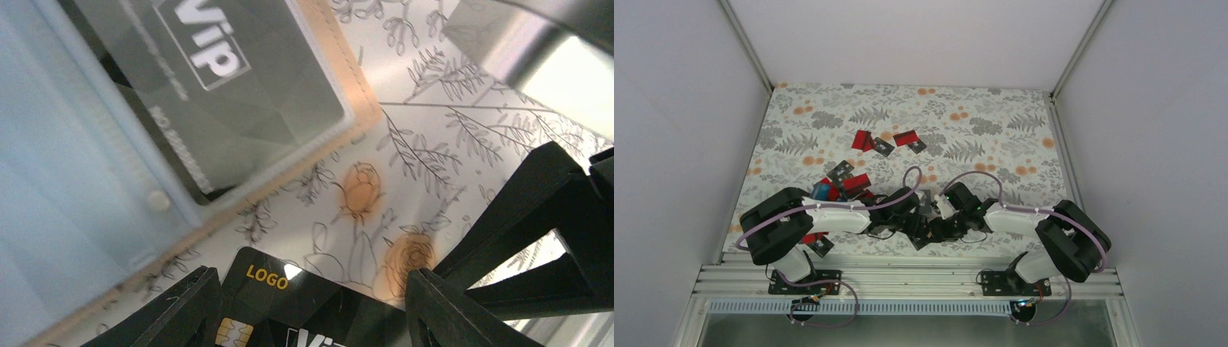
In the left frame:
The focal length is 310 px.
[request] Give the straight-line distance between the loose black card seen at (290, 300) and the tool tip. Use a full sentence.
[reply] The distance from the fingertips to the loose black card seen at (290, 300) is 1.9 cm.
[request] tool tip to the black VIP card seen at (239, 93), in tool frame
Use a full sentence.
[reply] Getting the fingertips onto the black VIP card seen at (239, 93) requires moving 2.3 cm to the left, 5.3 cm up and 2.4 cm forward.
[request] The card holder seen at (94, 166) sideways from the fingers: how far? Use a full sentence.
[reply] The sideways correction needed to align the end effector with the card holder seen at (94, 166) is 6.1 cm to the left.
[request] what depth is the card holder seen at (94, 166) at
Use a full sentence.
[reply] The camera sees the card holder seen at (94, 166) at a depth of 8.6 cm.
